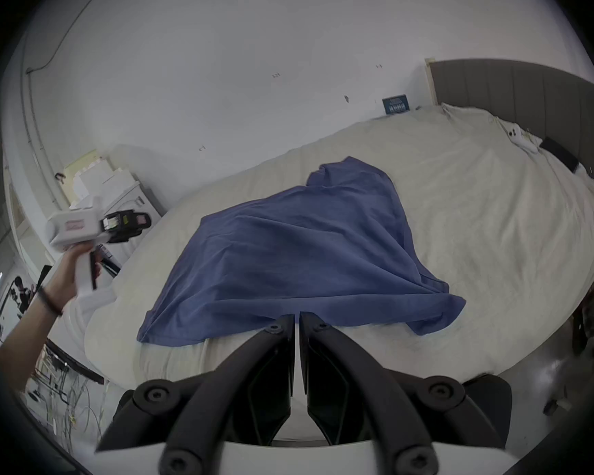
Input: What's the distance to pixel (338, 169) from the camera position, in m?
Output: about 0.551 metres
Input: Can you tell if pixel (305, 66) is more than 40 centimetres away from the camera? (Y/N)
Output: Y
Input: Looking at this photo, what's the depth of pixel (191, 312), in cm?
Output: about 34.7 centimetres
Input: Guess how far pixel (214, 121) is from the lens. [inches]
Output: about 40.4 inches
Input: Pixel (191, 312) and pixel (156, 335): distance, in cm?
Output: about 13.0 centimetres
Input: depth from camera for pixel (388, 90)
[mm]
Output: about 884 millimetres
